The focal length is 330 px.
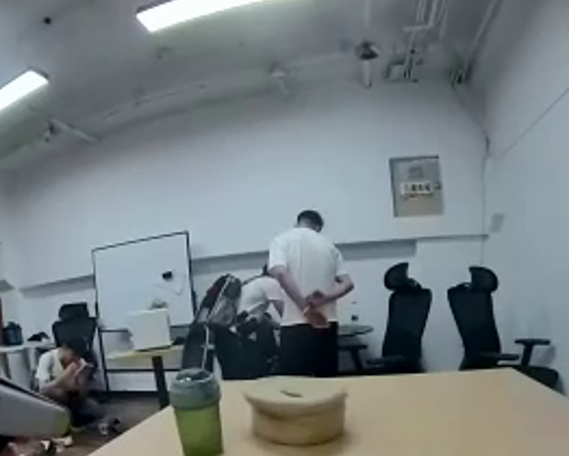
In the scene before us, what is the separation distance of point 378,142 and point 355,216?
730 mm

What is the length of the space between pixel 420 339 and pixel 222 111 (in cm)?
288.5

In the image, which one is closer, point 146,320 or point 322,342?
point 322,342

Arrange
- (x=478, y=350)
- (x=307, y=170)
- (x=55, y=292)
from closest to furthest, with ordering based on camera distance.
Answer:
1. (x=478, y=350)
2. (x=307, y=170)
3. (x=55, y=292)

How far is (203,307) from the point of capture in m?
2.086

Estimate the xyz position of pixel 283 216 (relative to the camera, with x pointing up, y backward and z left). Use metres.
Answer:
(0.113, -3.108, 0.010)

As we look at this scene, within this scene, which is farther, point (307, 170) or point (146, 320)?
point (307, 170)

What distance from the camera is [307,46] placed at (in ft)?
9.664

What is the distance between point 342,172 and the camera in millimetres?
3063

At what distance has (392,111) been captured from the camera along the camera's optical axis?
306.9 centimetres

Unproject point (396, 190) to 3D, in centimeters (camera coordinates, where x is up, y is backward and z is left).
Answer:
(36.7, -291.9, -98.5)

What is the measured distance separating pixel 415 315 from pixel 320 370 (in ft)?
2.288

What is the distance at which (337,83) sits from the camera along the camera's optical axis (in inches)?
127.87

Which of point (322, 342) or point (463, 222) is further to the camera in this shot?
point (463, 222)

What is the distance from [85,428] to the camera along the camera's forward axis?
2.265 m

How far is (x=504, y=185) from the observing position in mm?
2411

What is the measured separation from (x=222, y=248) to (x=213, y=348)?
143.6 centimetres

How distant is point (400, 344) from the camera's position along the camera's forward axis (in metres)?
1.966

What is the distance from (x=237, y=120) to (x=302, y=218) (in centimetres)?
161.6

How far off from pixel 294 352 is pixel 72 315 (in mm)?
2615

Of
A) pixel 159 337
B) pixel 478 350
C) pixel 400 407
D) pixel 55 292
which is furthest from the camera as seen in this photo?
pixel 55 292

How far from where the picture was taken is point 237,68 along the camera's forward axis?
3.194 metres

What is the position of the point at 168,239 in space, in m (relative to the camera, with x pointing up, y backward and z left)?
(-0.083, -3.142, 1.114)
